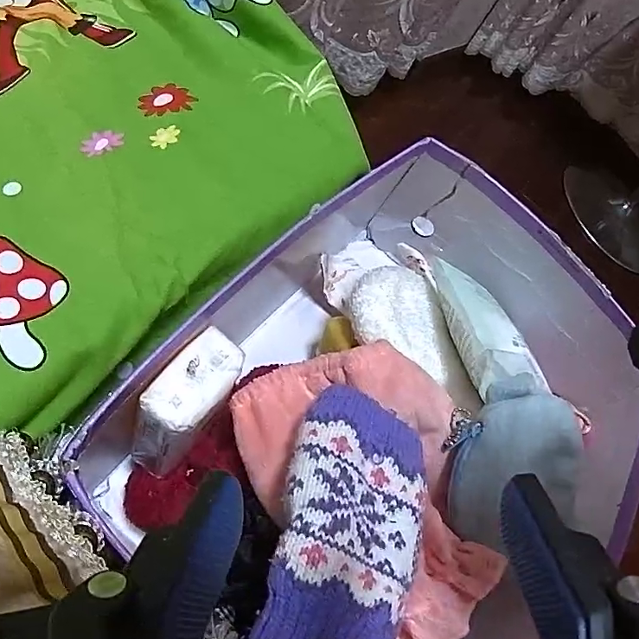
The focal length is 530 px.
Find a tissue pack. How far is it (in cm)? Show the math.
Location: (188, 402)
Endpoints: (154, 379), (208, 419)
Apparent size = sqrt((208 - 154)^2 + (419 - 379)^2) = 67 px
Actual size ≈ 2.9 cm
Depth = focal length * actual size / apparent size = 530 * 2.9 / 67 = 22.9 cm
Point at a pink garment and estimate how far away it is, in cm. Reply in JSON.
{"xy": [448, 566], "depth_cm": 25.7}
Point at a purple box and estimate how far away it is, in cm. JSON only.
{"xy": [615, 345], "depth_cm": 36.3}
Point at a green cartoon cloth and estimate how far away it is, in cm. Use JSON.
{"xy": [50, 160], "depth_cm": 23.2}
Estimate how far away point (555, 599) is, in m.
0.079
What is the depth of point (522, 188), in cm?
142.8
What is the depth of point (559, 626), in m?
0.075
